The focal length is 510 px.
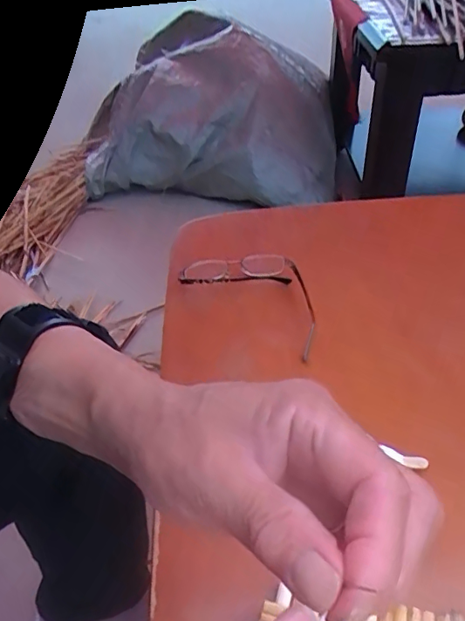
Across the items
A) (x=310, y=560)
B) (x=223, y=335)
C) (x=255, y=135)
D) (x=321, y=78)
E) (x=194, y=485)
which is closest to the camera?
(x=310, y=560)

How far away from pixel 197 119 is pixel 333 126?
0.386 metres

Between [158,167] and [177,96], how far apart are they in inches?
7.55

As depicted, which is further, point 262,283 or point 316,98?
point 316,98

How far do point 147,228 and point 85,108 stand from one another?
24.26 inches

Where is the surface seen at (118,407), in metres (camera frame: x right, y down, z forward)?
(-0.051, 0.044, 0.226)

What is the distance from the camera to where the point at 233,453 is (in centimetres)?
18.2

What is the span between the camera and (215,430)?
18.9cm

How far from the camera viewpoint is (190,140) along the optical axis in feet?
4.367

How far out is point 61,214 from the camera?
54.55 inches

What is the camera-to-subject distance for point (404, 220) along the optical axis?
2.190 feet

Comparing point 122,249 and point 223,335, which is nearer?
point 223,335

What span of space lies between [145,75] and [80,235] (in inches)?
18.71

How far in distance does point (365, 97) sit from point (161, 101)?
52.1 centimetres

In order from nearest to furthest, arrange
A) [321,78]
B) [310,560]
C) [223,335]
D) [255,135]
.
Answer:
1. [310,560]
2. [223,335]
3. [255,135]
4. [321,78]

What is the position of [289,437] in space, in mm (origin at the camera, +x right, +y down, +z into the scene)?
(21, 46, 184)

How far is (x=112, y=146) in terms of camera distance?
4.683 feet

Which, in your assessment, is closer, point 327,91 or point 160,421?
point 160,421

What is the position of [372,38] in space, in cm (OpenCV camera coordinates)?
(26.3, -51.1, 95.7)

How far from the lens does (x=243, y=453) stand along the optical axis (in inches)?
7.19

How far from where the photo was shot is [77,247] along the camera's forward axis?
134.7 centimetres

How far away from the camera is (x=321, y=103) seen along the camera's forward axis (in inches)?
54.72

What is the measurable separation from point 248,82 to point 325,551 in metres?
1.288
